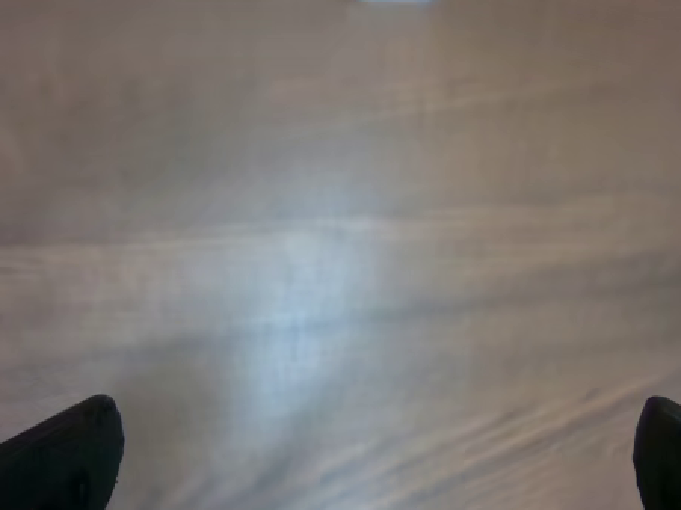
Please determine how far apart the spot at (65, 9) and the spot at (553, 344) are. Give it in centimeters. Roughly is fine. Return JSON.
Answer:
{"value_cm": 48}
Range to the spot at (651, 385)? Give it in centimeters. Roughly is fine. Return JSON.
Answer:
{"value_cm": 42}
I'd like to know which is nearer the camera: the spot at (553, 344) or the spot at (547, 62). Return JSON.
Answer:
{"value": "spot at (553, 344)"}
